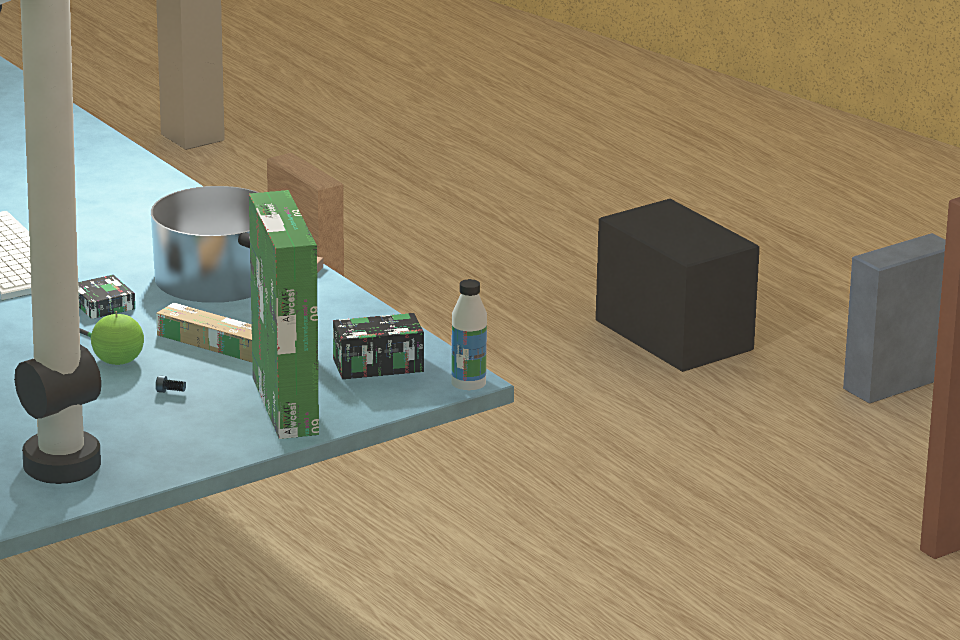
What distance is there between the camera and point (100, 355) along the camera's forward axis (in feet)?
15.147

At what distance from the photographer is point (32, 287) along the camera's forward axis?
4214mm

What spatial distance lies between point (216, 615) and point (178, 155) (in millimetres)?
2161

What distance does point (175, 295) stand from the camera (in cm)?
486.2

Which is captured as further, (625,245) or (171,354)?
(625,245)

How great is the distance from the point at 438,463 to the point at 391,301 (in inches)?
29.64

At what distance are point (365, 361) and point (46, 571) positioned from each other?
1279mm

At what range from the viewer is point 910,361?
6323 mm

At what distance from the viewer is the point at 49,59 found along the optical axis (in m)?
4.045

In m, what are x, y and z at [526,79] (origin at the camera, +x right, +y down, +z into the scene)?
(0.119, -0.616, 7.945)

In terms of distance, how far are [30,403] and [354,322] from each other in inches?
22.49

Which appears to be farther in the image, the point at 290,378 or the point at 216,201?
the point at 216,201

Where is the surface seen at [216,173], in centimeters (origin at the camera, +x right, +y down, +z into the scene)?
(-62.5, -34.7, 735.6)

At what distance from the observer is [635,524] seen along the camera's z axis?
5835 mm

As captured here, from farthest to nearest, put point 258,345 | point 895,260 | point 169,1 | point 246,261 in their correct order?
1. point 169,1
2. point 895,260
3. point 246,261
4. point 258,345

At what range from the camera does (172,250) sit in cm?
482.8

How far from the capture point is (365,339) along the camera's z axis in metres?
4.588
